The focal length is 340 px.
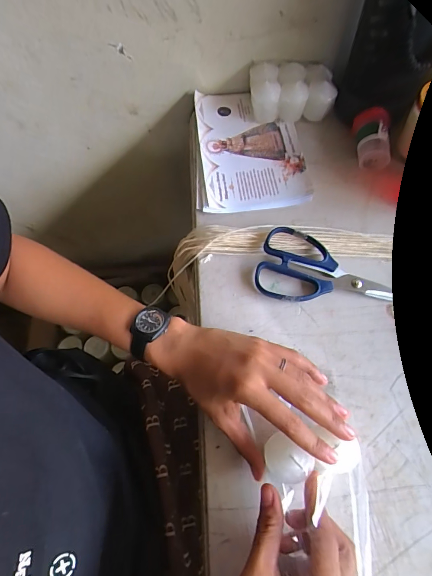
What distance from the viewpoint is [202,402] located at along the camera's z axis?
302 millimetres

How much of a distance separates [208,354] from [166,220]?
1.869 ft

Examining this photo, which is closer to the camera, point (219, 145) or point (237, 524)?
point (237, 524)

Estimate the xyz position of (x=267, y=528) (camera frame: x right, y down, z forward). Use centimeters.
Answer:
(3.7, 17.2, 24.6)

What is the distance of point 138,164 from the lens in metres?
0.663

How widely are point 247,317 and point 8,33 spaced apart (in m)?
0.476

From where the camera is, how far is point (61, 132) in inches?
22.35

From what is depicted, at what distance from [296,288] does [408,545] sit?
0.807 feet

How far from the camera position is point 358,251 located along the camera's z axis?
404mm

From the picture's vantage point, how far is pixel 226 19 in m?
0.465

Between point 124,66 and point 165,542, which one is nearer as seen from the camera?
point 165,542

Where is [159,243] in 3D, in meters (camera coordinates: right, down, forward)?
(-0.143, -0.112, 0.862)

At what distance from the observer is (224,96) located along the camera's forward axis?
532 millimetres

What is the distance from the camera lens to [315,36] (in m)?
0.482

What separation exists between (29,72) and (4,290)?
0.338 m

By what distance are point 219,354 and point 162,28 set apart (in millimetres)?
441

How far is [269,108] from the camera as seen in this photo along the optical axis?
0.482 metres

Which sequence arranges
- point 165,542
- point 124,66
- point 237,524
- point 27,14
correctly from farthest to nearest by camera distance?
point 124,66 → point 27,14 → point 165,542 → point 237,524

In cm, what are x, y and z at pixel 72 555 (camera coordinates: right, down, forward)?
(-10.4, 19.4, 24.9)

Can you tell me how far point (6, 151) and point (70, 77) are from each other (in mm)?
199

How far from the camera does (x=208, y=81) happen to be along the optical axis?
0.530 metres

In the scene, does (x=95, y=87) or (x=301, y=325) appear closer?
(x=301, y=325)

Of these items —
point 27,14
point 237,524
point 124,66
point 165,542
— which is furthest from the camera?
point 124,66
